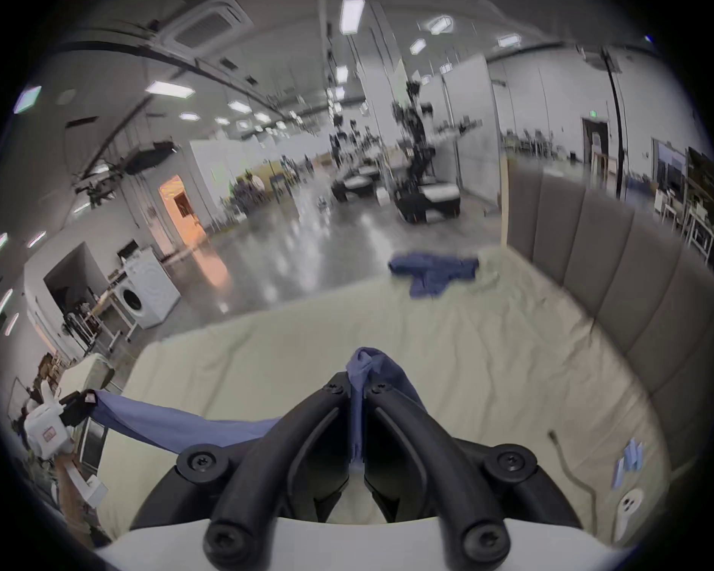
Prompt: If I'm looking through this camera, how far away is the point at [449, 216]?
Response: around 212 centimetres

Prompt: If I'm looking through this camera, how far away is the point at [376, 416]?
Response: around 7 centimetres

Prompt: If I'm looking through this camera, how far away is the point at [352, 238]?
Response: around 236 centimetres

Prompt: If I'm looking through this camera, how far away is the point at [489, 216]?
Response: around 199 centimetres

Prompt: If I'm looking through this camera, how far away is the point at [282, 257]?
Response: around 247 centimetres

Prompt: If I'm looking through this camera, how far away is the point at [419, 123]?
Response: around 162 centimetres

